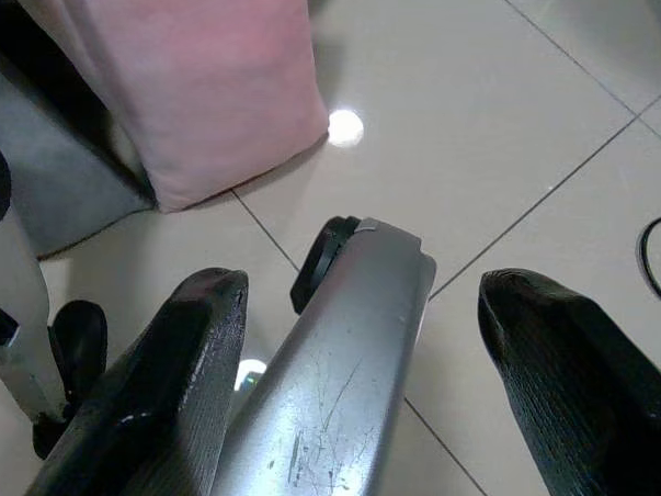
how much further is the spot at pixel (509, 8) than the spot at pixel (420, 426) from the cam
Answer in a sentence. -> The spot at pixel (509, 8) is 9.0 inches farther back.
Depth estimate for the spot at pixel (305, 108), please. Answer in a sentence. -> I'd estimate 21.8 inches.
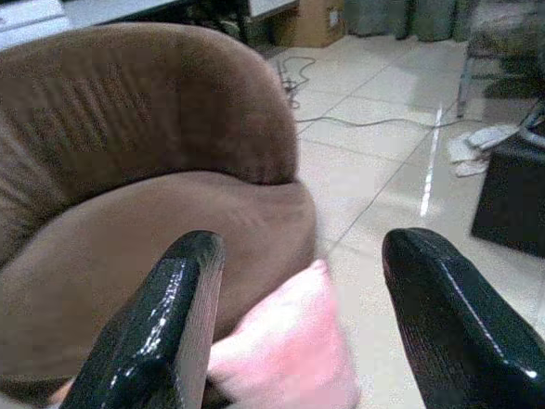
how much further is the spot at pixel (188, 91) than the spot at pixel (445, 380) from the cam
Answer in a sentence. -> The spot at pixel (188, 91) is 33.4 inches farther back.
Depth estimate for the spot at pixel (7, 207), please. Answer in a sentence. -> I'd estimate 32.0 inches.
